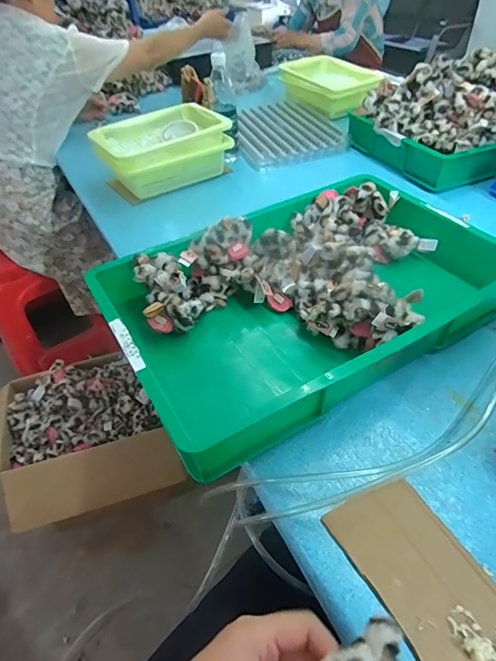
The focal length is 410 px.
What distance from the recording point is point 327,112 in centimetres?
126.6

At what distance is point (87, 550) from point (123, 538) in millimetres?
97

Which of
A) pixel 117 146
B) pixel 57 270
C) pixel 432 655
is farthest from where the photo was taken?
pixel 57 270

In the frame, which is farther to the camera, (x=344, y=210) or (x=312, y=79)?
(x=312, y=79)

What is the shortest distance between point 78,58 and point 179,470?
1.141m

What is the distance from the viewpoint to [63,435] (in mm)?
1011

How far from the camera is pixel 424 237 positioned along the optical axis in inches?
28.06

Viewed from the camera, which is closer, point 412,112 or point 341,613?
point 341,613

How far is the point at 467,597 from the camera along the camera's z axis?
354mm

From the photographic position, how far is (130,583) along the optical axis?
105.5 cm

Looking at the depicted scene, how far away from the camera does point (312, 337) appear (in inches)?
23.52

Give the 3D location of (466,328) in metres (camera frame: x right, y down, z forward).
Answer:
(0.313, -0.002, 0.581)

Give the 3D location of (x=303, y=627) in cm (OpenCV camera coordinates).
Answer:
(3.7, 19.7, 26.3)

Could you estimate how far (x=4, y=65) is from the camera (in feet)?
3.567

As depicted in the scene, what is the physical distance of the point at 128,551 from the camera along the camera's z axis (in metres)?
1.100

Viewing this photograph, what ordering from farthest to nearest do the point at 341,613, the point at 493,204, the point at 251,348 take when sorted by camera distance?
1. the point at 493,204
2. the point at 251,348
3. the point at 341,613

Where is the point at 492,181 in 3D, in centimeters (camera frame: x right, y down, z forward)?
(55.0, -33.4, 92.1)

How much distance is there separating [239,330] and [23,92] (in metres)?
0.968

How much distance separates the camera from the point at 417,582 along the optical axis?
1.200ft

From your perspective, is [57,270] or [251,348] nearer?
[251,348]

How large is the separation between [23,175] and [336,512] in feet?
3.969

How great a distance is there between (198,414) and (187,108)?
2.706ft

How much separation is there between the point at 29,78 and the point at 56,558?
1.266 m
